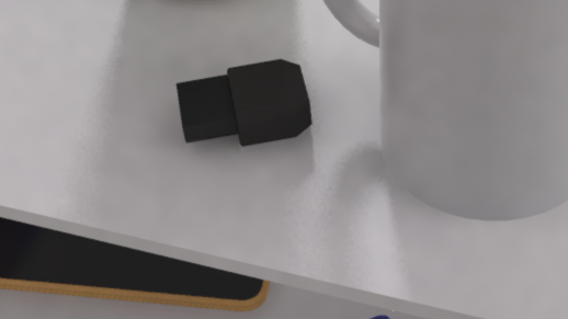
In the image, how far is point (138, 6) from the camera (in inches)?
15.83

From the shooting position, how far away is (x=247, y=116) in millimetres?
335

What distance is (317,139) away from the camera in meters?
0.346

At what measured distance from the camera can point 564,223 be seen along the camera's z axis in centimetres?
31.5

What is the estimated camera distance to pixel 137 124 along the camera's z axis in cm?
35.8

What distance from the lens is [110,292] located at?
487 mm

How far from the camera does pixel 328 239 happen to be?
12.49 inches

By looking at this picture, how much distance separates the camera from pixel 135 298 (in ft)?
1.599
